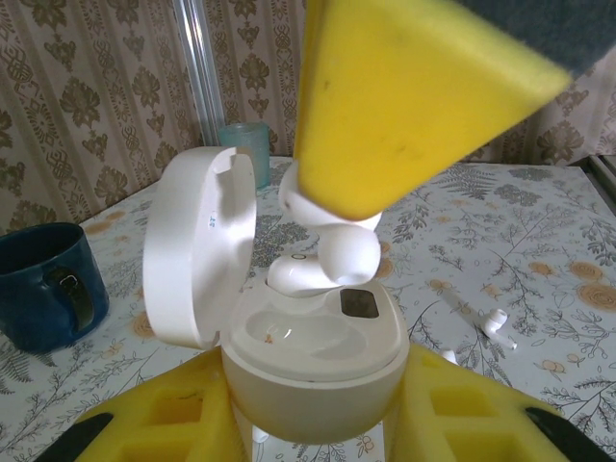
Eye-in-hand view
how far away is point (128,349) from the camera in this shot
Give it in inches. It's 12 inches away.
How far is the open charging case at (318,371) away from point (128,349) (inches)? I'd say 12 inches.
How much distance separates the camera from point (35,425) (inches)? I'd say 10 inches.
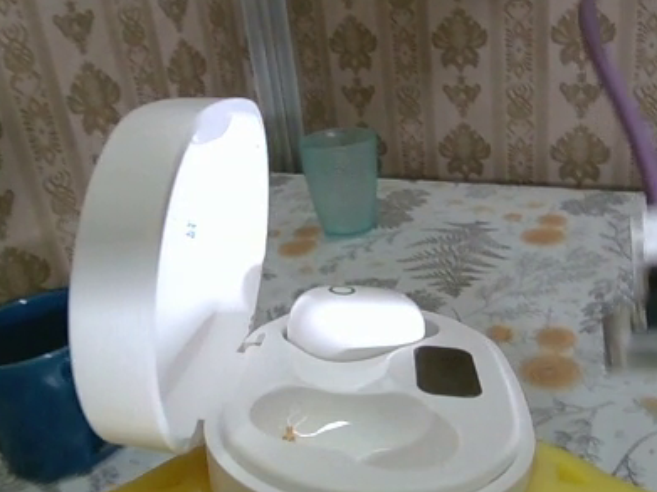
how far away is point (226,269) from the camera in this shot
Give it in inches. It's 4 inches away.
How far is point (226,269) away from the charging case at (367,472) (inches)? I'd say 2 inches.
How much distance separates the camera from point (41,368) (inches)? I'd say 14 inches.
